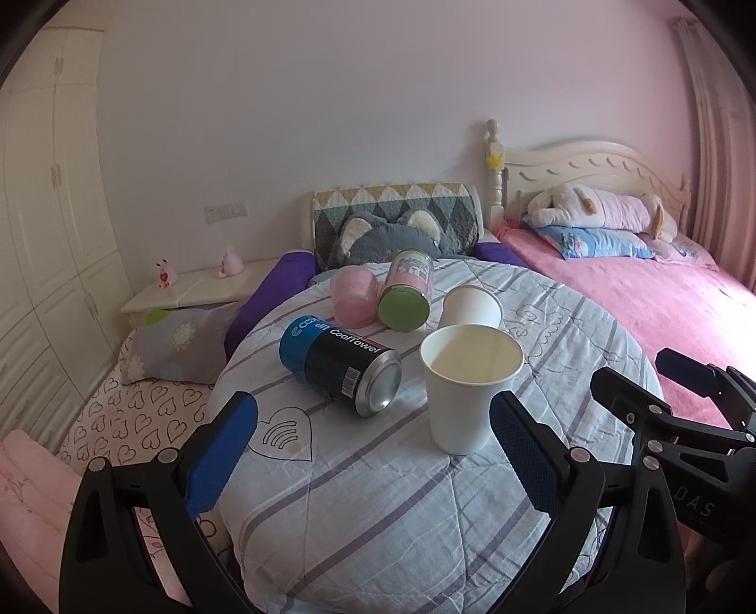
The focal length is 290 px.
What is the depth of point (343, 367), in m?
0.235
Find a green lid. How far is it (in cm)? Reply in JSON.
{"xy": [407, 295], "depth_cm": 34.3}
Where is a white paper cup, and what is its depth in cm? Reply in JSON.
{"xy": [466, 392], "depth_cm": 16.4}
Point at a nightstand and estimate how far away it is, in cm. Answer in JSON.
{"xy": [189, 291], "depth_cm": 120.4}
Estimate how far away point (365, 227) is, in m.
1.026
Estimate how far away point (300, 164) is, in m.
1.172
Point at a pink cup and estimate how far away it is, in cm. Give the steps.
Position in the image: (352, 302)
Opposite edges: (331, 298), (377, 296)
Span in pixels = sqrt((377 - 331)^2 + (298 - 296)^2) = 46 px
Real span: about 5.8 cm
Depth = focal length * real span / span in pixels = 290 * 5.8 / 46 = 36.6 cm
